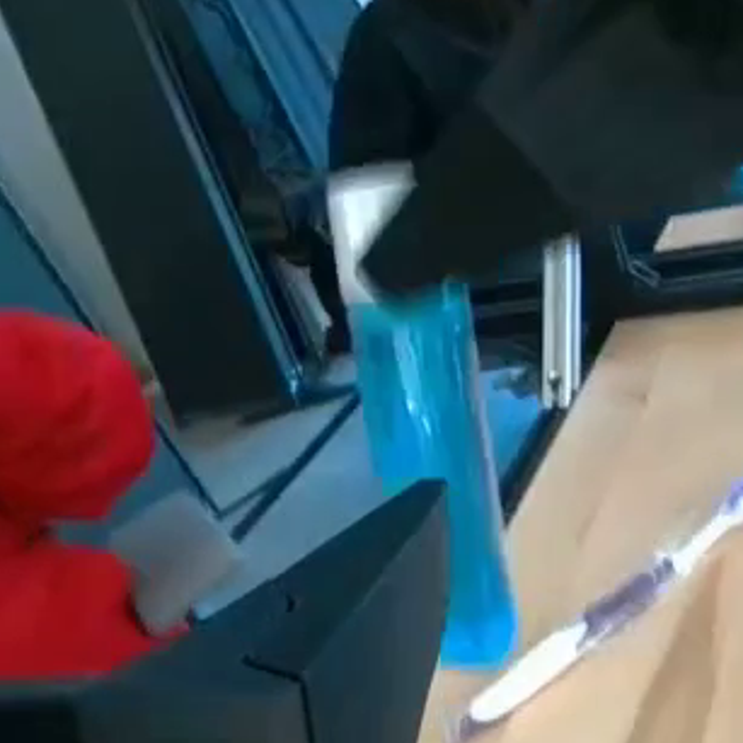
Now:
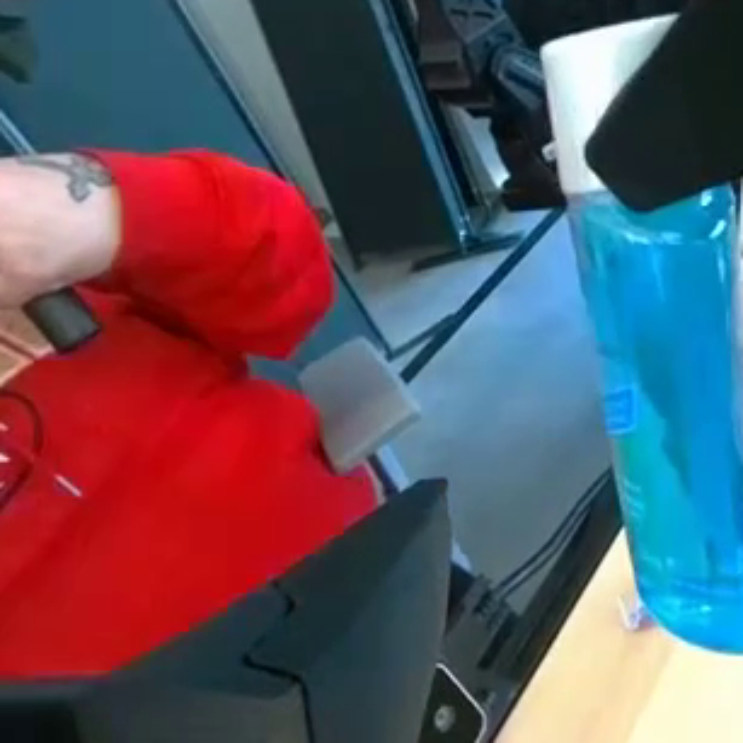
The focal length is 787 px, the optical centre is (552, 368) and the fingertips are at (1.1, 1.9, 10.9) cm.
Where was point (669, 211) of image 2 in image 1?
[421, 309]
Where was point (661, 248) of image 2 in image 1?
[416, 335]
